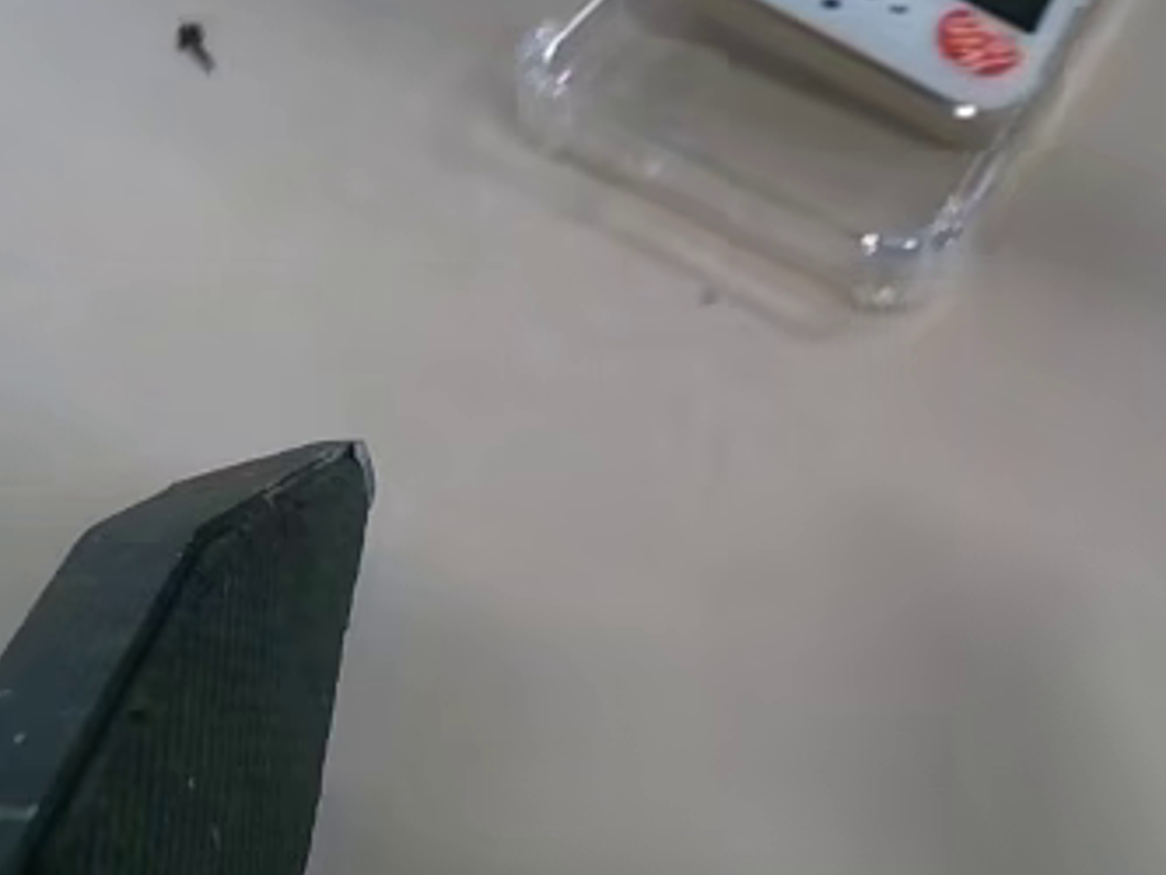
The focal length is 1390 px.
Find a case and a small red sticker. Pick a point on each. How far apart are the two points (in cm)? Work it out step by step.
Case: at (702, 113), depth ≈ 17.8 cm
Small red sticker: at (975, 43), depth ≈ 17.5 cm
Offset in the image plane ≈ 3.6 cm
Depth offset = 17.8 - 17.5 = 0.3 cm
Total distance = sqrt(offset in the image plane^2 + depth offset^2) = sqrt(3.6^2 + 0.3^2) = 3.6 cm
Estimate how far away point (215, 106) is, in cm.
16.6
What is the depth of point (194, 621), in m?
0.070
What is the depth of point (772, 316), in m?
0.164
